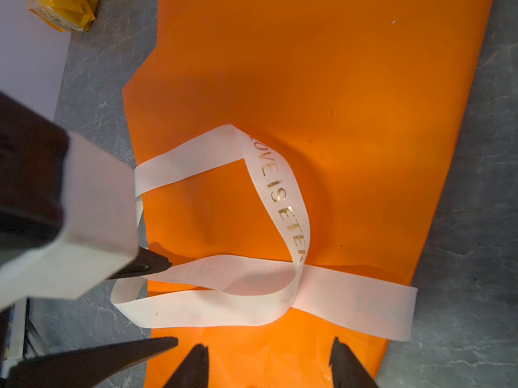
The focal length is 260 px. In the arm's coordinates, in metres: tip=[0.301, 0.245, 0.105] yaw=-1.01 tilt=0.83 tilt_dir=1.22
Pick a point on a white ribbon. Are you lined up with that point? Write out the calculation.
White ribbon: pixel (256, 287)
Going straight down, the gripper lands at: (327, 321)
Offset right in the picture ≈ -0.041 m
Offset up in the picture ≈ 0.015 m
Picture right, in the arm's axes = (cos(yaw), sin(yaw)) = (cos(-1.01), sin(-1.01)) = (0.532, -0.847)
Picture up, in the arm's axes = (-sin(yaw), cos(yaw)) = (0.847, 0.532)
Move = offset right * picture right + offset up * picture up = -0.041 * (0.532, -0.847) + 0.015 * (0.847, 0.532) = (-0.009, 0.043) m
New position = tip + move = (0.301, 0.245) + (-0.009, 0.043) = (0.292, 0.288) m
Distance to move = sqrt((-0.009)^2 + 0.043^2) = 0.044 m
Lined up (within 0.02 m)? 0.044 >= 0.02, so no
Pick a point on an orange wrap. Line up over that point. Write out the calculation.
Orange wrap: pixel (338, 74)
Going straight down, the gripper lands at: (327, 321)
Offset right in the picture ≈ 0.016 m
Offset up in the picture ≈ 0.131 m
Picture right, in the arm's axes = (cos(yaw), sin(yaw)) = (cos(-1.01), sin(-1.01)) = (0.532, -0.847)
Picture up, in the arm's axes = (-sin(yaw), cos(yaw)) = (0.847, 0.532)
Move = offset right * picture right + offset up * picture up = 0.016 * (0.532, -0.847) + 0.131 * (0.847, 0.532) = (0.119, 0.056) m
New position = tip + move = (0.301, 0.245) + (0.119, 0.056) = (0.420, 0.301) m
Distance to move = sqrt(0.119^2 + 0.056^2) = 0.132 m
Lined up already (within 0.02 m)? 0.132 >= 0.02, so no
